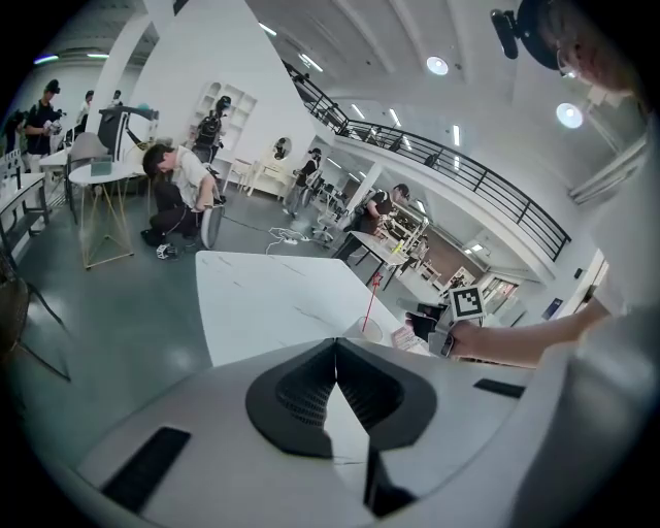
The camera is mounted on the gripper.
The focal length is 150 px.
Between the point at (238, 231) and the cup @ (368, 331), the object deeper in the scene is the point at (238, 231).
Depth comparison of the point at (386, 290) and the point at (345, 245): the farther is the point at (386, 290).
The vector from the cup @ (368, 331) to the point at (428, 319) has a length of 0.15 meters.
